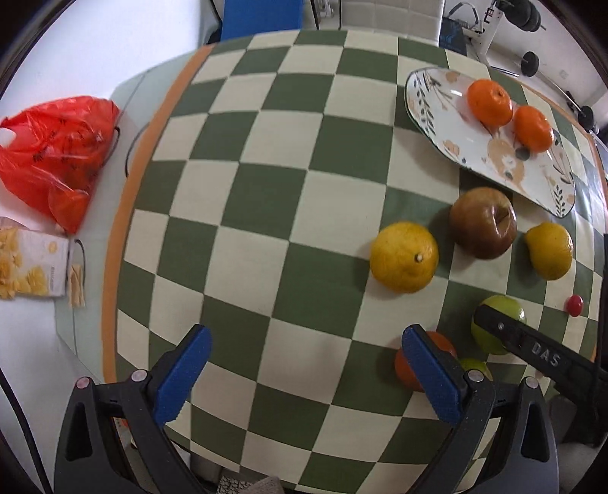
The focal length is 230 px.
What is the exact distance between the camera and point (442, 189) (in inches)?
7.96

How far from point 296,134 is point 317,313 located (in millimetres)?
191

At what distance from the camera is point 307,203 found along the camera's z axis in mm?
224

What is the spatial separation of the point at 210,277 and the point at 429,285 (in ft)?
0.729

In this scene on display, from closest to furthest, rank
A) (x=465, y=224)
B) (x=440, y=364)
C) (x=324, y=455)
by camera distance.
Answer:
1. (x=440, y=364)
2. (x=465, y=224)
3. (x=324, y=455)

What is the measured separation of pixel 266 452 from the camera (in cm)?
20.9

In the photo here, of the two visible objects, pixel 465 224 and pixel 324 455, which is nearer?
pixel 465 224

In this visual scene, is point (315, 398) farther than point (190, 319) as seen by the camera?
No

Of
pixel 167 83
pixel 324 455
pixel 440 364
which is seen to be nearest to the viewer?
pixel 440 364

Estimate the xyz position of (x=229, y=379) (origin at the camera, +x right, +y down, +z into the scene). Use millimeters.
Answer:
(-84, 133, 223)

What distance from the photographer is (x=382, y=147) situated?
216 millimetres

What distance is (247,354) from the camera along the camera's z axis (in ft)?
0.727

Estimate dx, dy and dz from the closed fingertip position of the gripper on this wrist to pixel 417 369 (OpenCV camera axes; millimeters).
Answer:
(54, 19, -36)

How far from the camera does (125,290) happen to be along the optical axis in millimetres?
258

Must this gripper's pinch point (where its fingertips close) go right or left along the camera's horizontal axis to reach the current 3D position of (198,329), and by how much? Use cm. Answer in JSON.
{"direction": "left", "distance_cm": 5.3}

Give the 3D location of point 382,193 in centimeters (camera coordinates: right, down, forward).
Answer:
(7.5, -6.3, 21.2)

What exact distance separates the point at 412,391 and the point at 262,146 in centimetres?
30.8

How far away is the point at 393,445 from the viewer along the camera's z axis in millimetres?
186

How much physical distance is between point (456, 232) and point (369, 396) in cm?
17.6

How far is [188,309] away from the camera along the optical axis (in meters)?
0.237

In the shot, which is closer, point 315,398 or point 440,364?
point 440,364

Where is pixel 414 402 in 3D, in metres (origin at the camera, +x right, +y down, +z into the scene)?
(0.113, 0.150, 0.189)

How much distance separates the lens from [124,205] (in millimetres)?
271

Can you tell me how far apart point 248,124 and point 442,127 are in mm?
227

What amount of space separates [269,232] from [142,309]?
0.672 ft

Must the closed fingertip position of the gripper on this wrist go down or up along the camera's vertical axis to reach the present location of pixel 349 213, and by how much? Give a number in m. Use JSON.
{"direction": "up", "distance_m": 0.077}

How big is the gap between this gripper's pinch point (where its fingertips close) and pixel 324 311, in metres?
0.085
